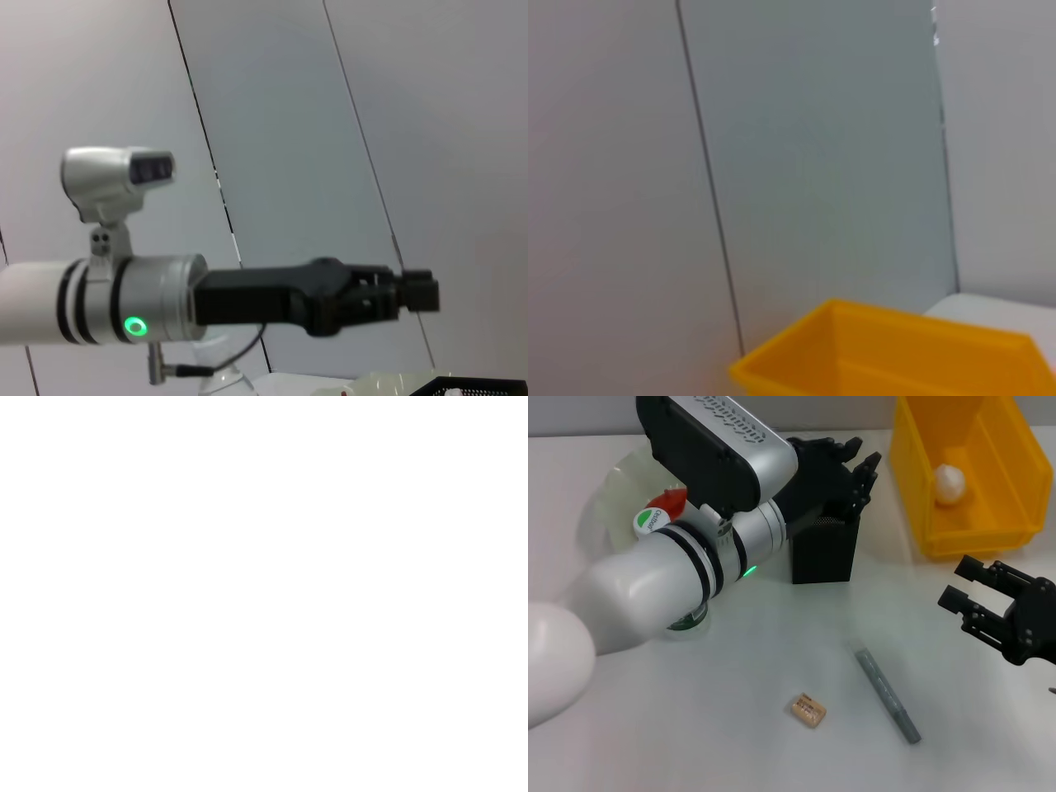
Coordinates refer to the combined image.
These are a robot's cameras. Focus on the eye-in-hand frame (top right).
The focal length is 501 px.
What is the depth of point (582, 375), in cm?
37.4
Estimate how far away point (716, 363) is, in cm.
45.5
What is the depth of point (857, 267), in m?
0.594
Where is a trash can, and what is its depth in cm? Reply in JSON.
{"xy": [899, 354], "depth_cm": 45.1}
